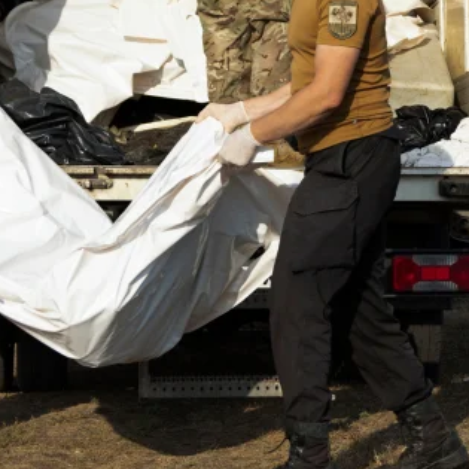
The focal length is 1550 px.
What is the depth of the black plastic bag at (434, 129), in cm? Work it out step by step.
Opposite edges: (396, 132), (466, 114)
True size ≈ 28.2 cm
Apparent size = √((466 − 396)² + (132 − 114)²) = 72 px
Depth = focal length × true size ÷ apparent size = 1550 × 28.2 ÷ 72 = 607.1 cm
